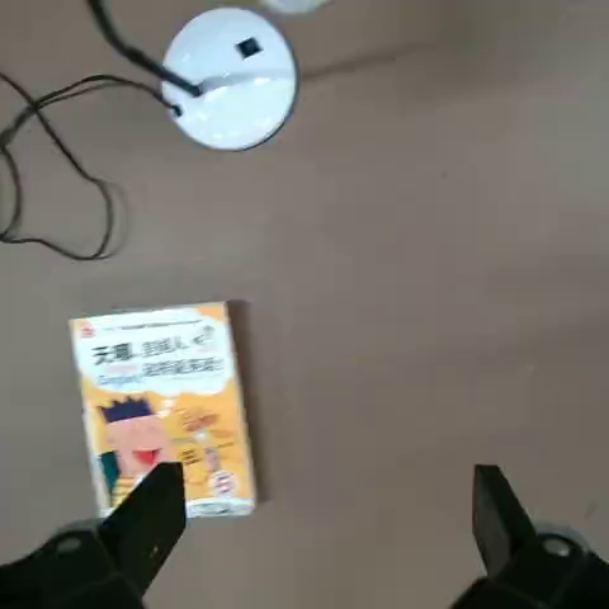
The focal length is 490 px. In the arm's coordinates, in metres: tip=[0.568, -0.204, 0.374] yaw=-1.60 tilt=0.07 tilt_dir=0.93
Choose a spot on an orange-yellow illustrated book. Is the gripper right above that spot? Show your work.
Orange-yellow illustrated book: at (161, 392)
Where the gripper would land: (376, 328)
Offset right in the picture ~ -0.231 m
Offset up in the picture ~ -0.068 m
Picture right, in the arm's axes = (cos(yaw), sin(yaw)) = (cos(-1.60), sin(-1.60)) = (-0.029, -1.000)
Picture up, in the arm's axes = (-sin(yaw), cos(yaw)) = (1.000, -0.029)
Move = offset right * picture right + offset up * picture up = -0.231 * (-0.029, -1.000) + (-0.068) * (1.000, -0.029) = (-0.061, 0.233) m
New position = tip + move = (0.568, -0.204) + (-0.061, 0.233) = (0.507, 0.029) m
Distance to move = sqrt((-0.061)**2 + 0.233**2) = 0.241 m
Lined up (within 0.02 m)? 0.241 >= 0.02, so no
